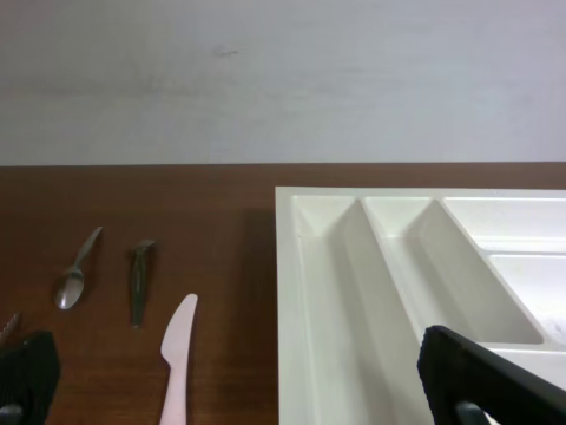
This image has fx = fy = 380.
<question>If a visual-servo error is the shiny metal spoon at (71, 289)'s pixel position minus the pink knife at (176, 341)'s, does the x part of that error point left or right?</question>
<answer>left</answer>
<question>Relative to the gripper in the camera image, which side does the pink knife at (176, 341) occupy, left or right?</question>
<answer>left</answer>
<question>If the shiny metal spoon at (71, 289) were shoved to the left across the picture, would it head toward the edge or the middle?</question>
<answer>the edge</answer>
